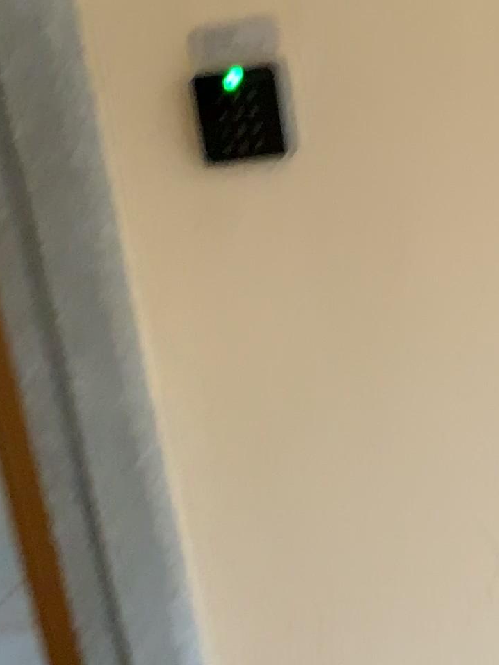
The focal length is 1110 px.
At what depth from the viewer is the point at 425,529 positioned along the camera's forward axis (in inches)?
43.1

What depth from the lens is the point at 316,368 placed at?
3.54 ft

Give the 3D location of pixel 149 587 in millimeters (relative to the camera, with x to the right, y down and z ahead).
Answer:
(-106, 270, 1182)

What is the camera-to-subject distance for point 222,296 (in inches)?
43.0

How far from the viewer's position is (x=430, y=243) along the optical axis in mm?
1008

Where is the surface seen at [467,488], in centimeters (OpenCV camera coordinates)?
(21, 15, 107)

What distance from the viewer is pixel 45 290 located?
3.61ft

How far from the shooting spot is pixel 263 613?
3.88 ft

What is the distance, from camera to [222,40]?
1.00m

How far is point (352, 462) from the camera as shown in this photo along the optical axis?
1097 mm

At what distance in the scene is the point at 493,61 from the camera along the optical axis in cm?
94

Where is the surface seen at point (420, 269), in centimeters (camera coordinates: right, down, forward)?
(16, -6, 102)
